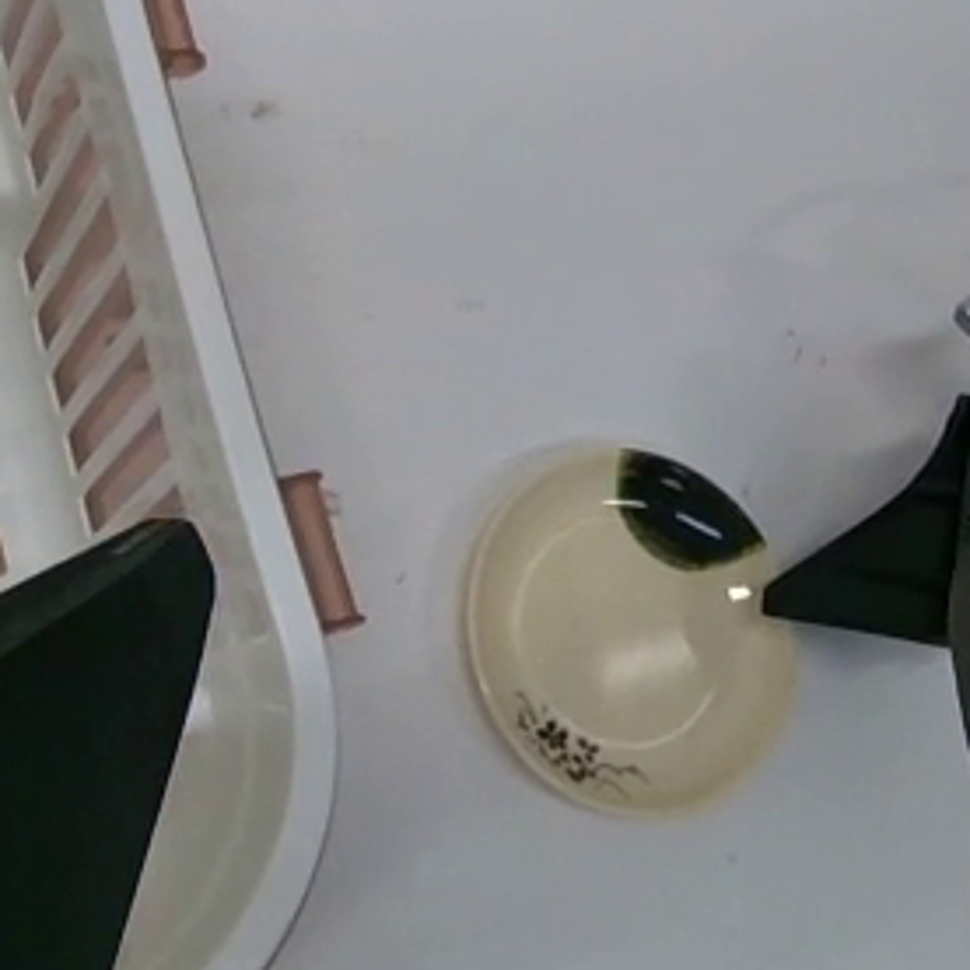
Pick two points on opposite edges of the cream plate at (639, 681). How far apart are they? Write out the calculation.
Actual size: about 15.2 cm
Edges: (581, 451), (671, 811)
Size in the image = sqrt((671 - 581)^2 + (811 - 451)^2) = 371 px
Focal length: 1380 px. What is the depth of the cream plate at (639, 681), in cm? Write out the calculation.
Depth = focal length * actual size / size in the image = 1380 * 15.2 / 371 = 56.5 cm
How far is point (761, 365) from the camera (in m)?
0.660
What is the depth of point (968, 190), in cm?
77.1
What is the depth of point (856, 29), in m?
0.770
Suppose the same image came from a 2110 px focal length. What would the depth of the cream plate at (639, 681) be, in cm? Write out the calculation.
Depth = focal length * actual size / size in the image = 2110 * 15.2 / 371 = 86.4 cm
